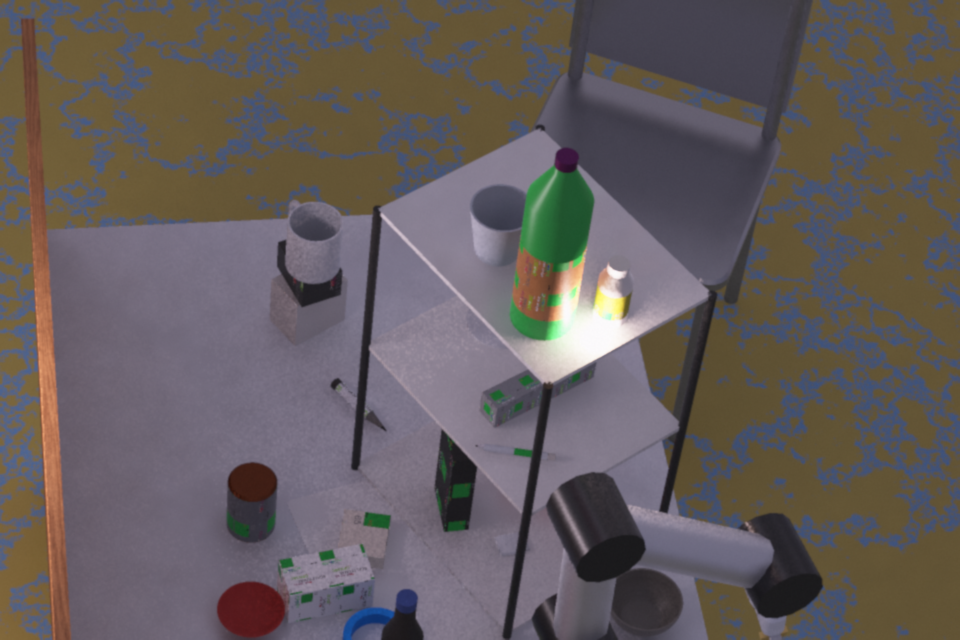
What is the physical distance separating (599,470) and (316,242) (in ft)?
2.01

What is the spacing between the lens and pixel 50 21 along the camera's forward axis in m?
5.94

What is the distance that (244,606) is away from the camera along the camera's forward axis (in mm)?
4183

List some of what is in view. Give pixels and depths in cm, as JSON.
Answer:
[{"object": "box", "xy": [325, 583], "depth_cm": 414.0}, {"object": "marker", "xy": [352, 401], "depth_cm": 444.0}]

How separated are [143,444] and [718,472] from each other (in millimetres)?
1346

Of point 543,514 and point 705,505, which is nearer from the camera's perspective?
point 543,514

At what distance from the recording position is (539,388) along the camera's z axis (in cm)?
406.8

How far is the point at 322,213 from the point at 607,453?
0.66 meters

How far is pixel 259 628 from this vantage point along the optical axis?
13.649ft

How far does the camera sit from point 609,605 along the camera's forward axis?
12.680 ft

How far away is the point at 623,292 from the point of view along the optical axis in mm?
3774

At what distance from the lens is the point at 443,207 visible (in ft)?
12.95

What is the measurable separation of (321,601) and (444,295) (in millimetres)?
673

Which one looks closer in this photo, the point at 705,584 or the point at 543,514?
the point at 543,514

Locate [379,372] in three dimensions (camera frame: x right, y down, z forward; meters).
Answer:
(-0.160, 0.083, 4.504)

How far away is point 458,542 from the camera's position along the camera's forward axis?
14.066ft

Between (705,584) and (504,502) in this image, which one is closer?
(504,502)

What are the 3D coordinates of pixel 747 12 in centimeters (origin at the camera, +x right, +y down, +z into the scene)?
(47.7, -54.8, 505.0)
